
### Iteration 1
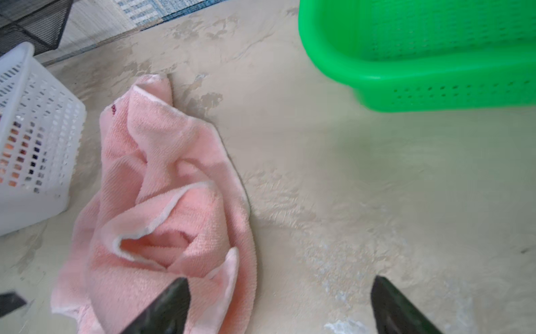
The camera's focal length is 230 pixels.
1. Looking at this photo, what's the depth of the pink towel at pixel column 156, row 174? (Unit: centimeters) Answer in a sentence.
That's 25.3cm.

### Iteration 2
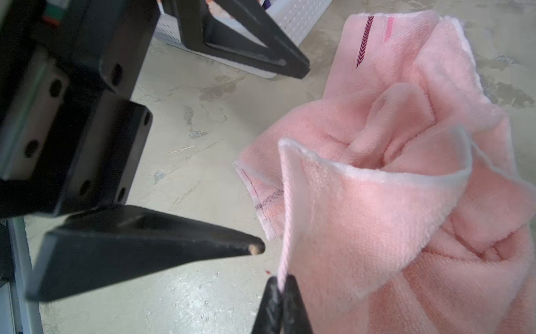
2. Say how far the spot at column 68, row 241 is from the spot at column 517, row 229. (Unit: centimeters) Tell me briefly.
About 25.1cm.

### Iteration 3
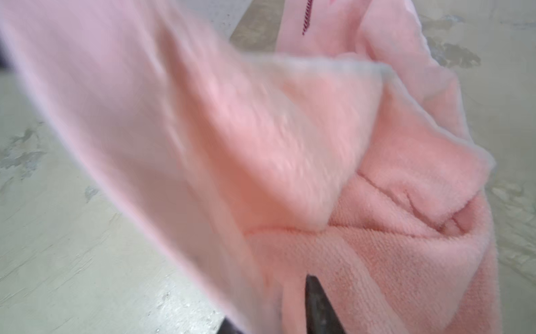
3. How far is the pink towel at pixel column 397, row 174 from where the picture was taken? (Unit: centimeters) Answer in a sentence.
The pink towel at pixel column 397, row 174 sits about 15.7cm away.
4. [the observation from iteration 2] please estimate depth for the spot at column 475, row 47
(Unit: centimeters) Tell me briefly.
Estimated at 26.2cm.
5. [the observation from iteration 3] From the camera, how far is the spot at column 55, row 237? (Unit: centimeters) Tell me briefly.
Around 25.4cm.
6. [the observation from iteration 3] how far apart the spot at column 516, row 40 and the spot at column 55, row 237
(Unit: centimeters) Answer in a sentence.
The distance is about 51.1cm.
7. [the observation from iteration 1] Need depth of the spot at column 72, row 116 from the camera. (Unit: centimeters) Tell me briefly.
Maybe 40.2cm.
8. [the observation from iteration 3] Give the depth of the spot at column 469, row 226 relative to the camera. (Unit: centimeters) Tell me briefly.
14.3cm, roughly.
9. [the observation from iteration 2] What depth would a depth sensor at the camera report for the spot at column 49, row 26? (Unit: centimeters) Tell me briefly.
Somewhere near 7.2cm.
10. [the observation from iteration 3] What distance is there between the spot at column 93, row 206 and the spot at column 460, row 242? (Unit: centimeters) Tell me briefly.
About 33.1cm.
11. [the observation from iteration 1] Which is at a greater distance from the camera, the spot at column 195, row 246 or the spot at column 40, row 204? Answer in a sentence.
It would be the spot at column 40, row 204.
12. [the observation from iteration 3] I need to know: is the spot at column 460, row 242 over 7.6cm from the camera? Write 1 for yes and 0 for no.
1
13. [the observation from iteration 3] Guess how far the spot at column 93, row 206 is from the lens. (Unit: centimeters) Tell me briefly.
About 25.6cm from the camera.
